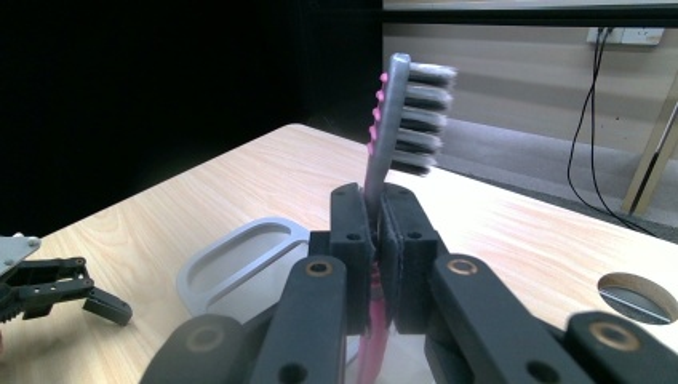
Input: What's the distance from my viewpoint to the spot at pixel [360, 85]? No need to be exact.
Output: 145 centimetres
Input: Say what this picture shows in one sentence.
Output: A black robot gripper holds a grey and pink toothbrush upright above a light wooden table.
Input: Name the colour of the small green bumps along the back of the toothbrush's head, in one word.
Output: Pink
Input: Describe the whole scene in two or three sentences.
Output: A dark gripper in the foreground grasps a toothbrush with its bristles pointing up, over a light wood-grain table. A pale grey object with a rounded frame lies on the table behind it, and part of another robotic gripper shows at the left edge. In the background there is a black area on the left, and black cables hang from a wall socket on the right.
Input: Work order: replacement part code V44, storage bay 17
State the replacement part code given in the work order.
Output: Part code V44
